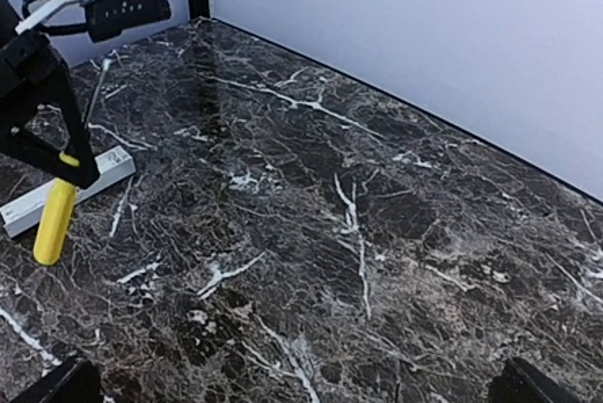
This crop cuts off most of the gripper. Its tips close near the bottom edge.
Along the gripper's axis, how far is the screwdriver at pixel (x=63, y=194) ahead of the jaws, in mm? 178 millimetres ahead.
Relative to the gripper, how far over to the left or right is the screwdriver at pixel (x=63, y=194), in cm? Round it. Looks like 15 centimetres to the left.
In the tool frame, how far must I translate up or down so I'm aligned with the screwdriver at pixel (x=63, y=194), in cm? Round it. Move 6 centimetres down.
